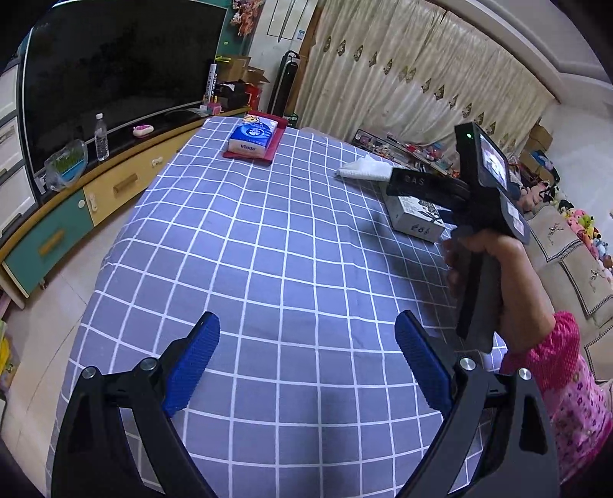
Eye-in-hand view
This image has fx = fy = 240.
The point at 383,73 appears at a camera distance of 200.3 centimeters.
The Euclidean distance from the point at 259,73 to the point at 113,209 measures 172.1 centimeters.
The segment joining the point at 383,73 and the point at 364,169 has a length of 265.6 centimeters.
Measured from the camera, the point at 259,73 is 168.9 centimeters away.
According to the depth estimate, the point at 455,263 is 20.9 centimeters from the camera.
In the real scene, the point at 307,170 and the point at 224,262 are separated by 20.6 centimeters, point to point.
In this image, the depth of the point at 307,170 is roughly 32.6 centimeters.
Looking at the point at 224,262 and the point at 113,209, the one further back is the point at 113,209.
